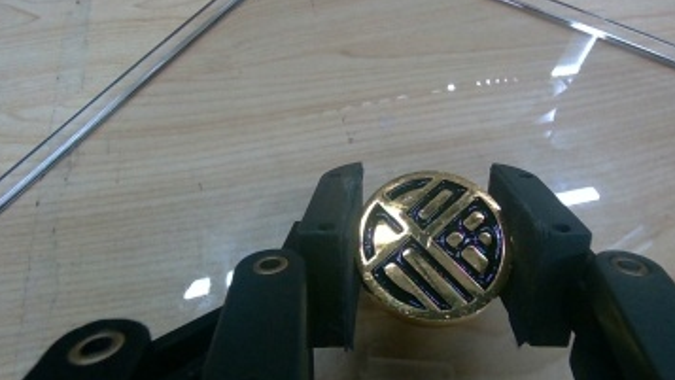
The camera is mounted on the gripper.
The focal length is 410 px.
Q1. How much jaw opening does the round gold knob require? Tell me briefly.
A1. Probably around 2.8 cm.

